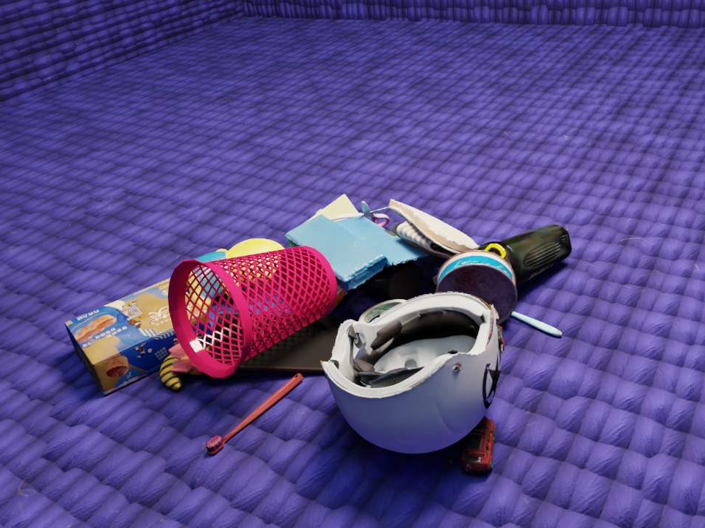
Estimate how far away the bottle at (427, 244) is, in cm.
130.8
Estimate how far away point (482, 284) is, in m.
1.08
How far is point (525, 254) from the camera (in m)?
1.15
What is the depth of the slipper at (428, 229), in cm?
122.1
